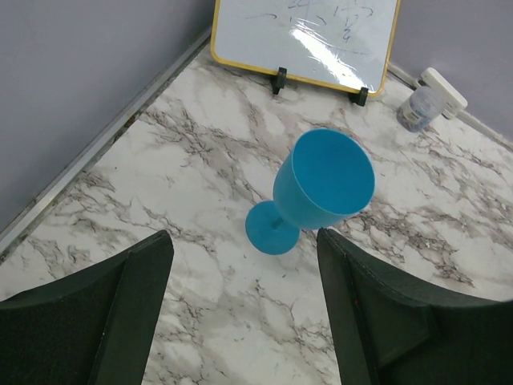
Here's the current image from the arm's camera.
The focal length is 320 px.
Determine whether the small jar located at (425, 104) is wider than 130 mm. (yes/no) No
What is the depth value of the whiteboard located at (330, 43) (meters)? The whiteboard located at (330, 43) sits about 0.501 m away.
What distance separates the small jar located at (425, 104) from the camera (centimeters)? Approximately 52.3 cm.
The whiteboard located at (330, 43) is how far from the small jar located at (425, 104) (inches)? The distance is about 7.4 in.
